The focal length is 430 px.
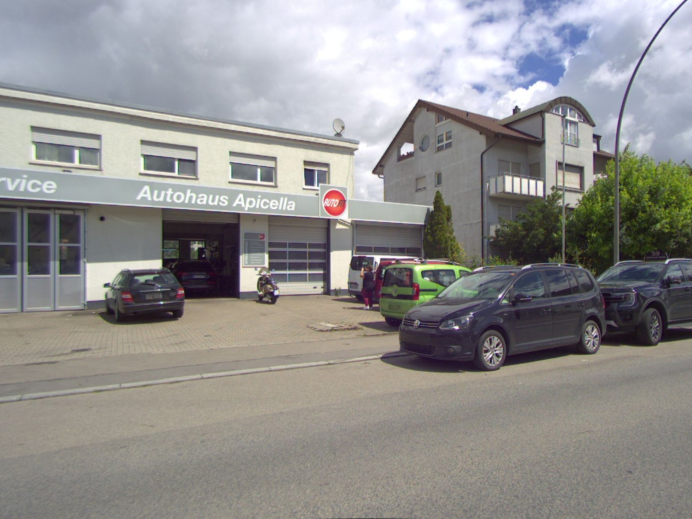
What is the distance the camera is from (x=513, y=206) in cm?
2718

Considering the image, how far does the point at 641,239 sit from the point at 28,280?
935 inches

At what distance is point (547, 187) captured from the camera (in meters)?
26.5

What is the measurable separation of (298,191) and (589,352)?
14085 mm

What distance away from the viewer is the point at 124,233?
16.6 m

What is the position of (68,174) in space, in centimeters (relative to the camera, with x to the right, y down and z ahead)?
(-937, -276, 1500)

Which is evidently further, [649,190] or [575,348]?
[649,190]

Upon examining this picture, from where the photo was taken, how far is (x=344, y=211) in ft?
65.3

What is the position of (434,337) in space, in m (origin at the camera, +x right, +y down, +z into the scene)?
(1.39, 1.18, 6.59)

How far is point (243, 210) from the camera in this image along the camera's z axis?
18.4 metres

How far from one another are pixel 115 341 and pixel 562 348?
9.00 metres

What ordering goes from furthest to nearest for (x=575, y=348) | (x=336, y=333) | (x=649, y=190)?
(x=649, y=190)
(x=336, y=333)
(x=575, y=348)

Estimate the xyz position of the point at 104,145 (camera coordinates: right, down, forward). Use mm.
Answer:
(-8936, -4077, 16391)

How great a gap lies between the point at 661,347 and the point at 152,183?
1619cm

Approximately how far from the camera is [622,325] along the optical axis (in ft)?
28.5

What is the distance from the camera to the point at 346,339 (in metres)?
9.30

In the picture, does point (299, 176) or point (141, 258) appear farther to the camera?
point (299, 176)

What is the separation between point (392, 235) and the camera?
73.1ft

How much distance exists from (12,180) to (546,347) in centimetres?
1635

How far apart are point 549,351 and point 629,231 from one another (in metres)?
13.6

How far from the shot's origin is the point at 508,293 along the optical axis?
681cm

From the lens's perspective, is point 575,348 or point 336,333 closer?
point 575,348

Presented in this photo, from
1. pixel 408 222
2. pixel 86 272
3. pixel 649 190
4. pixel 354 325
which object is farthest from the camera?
pixel 408 222
